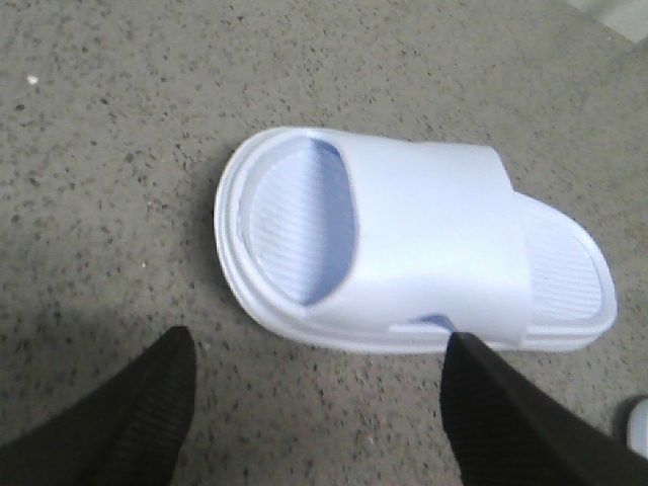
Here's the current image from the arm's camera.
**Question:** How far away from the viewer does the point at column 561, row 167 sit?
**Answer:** Looks like 14.6 inches.

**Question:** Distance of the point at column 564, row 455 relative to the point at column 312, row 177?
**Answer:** 6.1 inches or so.

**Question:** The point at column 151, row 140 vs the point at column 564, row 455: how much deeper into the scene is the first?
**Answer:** Just about 5.4 inches.

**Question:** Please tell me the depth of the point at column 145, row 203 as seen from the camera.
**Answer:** Depth: 7.7 inches.

